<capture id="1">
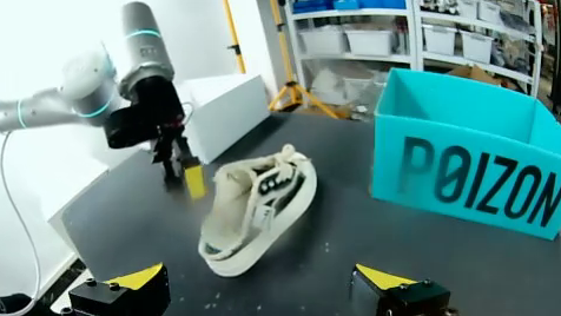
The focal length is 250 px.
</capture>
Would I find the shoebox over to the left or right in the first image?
Right
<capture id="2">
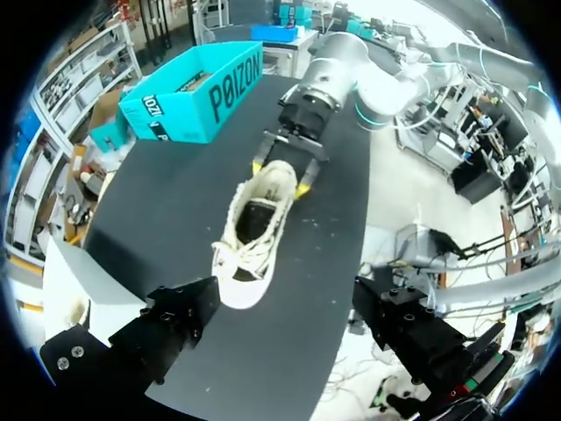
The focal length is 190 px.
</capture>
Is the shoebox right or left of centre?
Left
